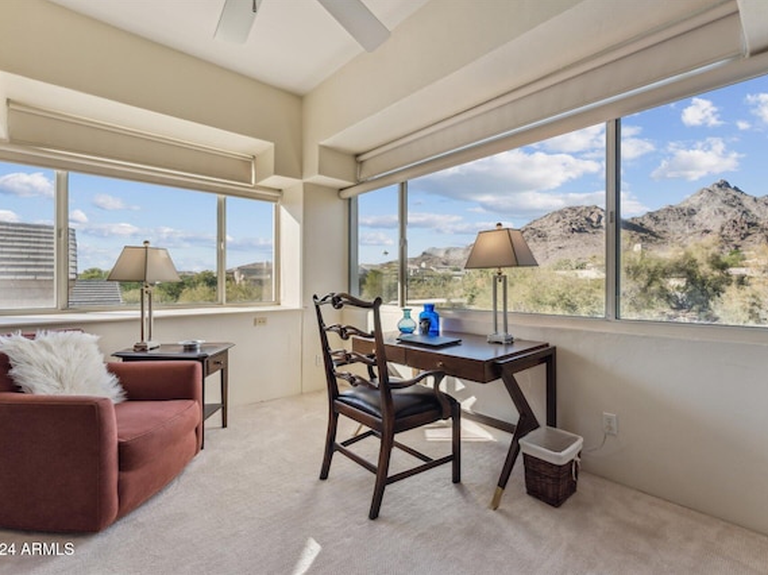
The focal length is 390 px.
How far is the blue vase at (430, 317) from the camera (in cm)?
280.7
